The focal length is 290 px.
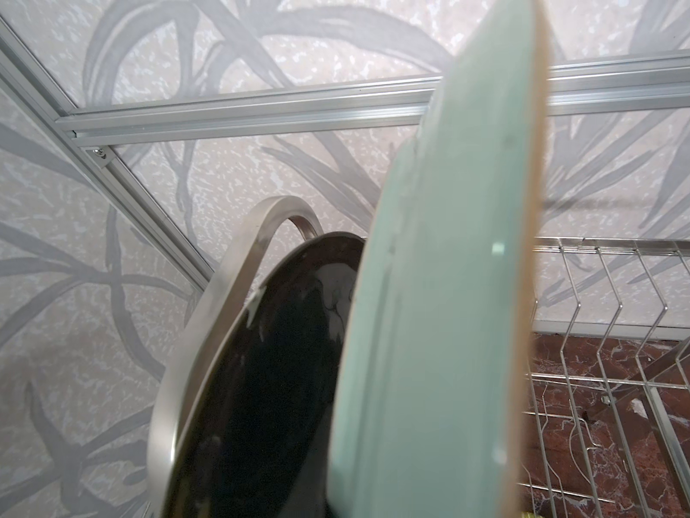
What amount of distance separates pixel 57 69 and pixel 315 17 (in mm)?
297

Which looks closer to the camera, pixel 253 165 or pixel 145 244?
pixel 253 165

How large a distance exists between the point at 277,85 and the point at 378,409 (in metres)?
0.325

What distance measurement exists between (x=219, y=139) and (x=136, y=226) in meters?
0.219

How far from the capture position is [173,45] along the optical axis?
30.0 centimetres

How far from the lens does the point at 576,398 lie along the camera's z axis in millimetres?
412

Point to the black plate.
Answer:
(269,381)

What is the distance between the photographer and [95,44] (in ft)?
1.032

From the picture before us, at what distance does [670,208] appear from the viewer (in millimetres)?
314

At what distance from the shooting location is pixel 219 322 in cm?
11.6

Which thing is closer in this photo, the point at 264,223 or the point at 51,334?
the point at 264,223

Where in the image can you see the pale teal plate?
(440, 269)

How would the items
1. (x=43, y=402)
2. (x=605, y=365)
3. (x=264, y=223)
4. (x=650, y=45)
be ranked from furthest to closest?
(x=605, y=365) → (x=43, y=402) → (x=650, y=45) → (x=264, y=223)

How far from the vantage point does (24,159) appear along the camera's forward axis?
0.357 meters

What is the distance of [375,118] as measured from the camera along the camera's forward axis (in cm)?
27.8

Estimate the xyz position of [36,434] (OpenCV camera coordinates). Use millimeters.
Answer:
(-362, 193, 374)

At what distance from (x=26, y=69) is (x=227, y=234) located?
0.265 m

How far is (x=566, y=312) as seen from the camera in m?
0.477

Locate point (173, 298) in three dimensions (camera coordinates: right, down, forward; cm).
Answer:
(-30.4, 6.5, 54.6)
